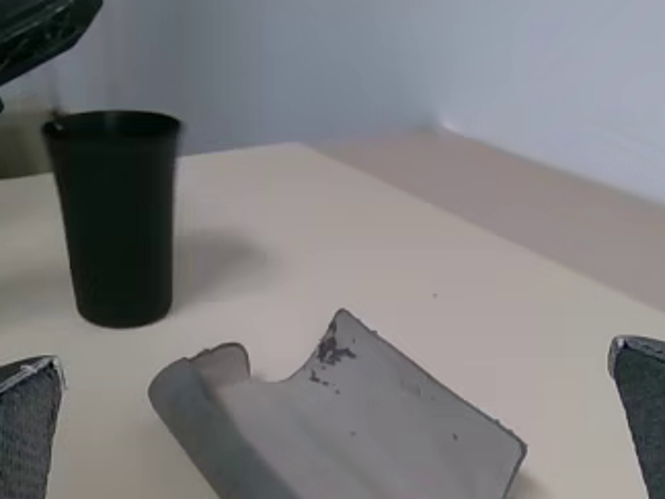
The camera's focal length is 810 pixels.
Which sits in front relative to the camera, the spot at pixel 154,438 or the spot at pixel 590,311?
Answer: Going with the spot at pixel 154,438.
Who is nearer to the camera, the spot at pixel 524,253 or the spot at pixel 11,413?
Answer: The spot at pixel 11,413, it seems.
Is the spot at pixel 206,456 farther from the camera than the spot at pixel 60,128, or is it the other way around?
Answer: The spot at pixel 60,128 is further.
How far does the spot at pixel 154,438 sit from the spot at pixel 206,456?
Answer: Close to 46 millimetres.
The spot at pixel 565,282 — depth?
Answer: Roughly 586 millimetres.
I need the actual distance from the spot at pixel 60,128 to the spot at pixel 524,253, not the on-screen one.
Answer: Best guess: 351 millimetres.
